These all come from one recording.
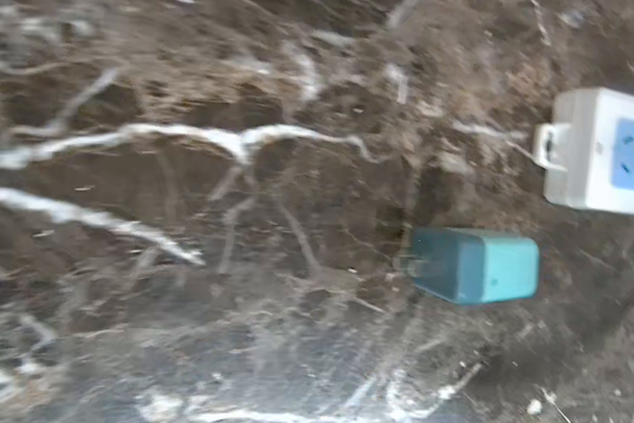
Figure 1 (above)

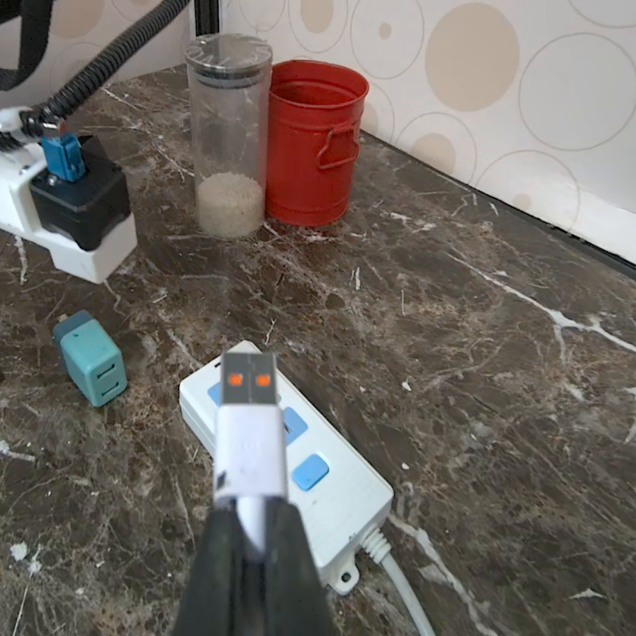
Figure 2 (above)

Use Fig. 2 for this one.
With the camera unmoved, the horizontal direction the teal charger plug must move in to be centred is right.
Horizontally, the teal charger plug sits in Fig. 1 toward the right.
